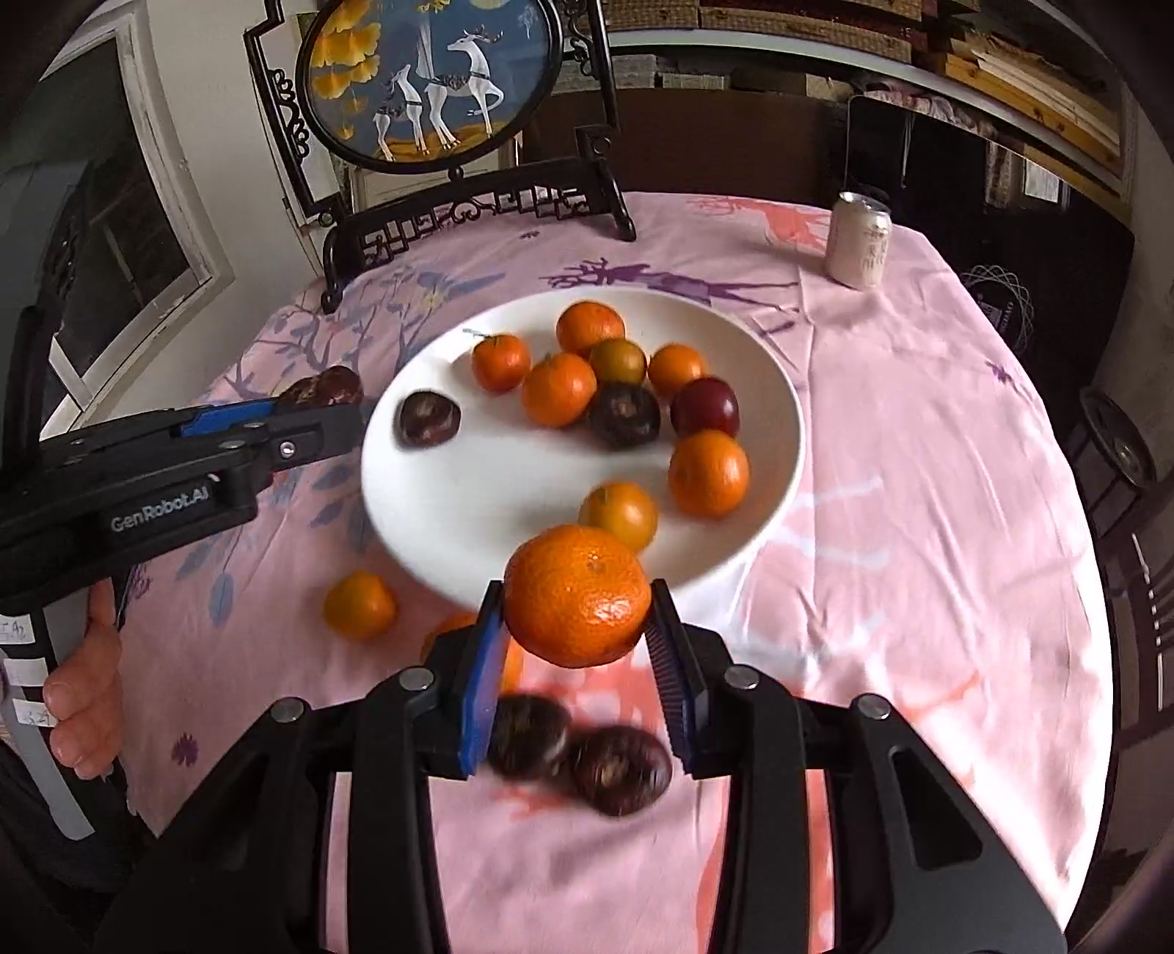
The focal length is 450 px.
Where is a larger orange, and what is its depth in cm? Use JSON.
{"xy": [577, 588], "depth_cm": 10.2}
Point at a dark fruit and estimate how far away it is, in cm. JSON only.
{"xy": [621, 766], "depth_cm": 14.8}
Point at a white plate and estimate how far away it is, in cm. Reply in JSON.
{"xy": [450, 508], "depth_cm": 24.9}
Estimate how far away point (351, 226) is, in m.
0.456
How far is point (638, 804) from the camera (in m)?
0.140
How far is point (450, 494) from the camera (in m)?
0.256
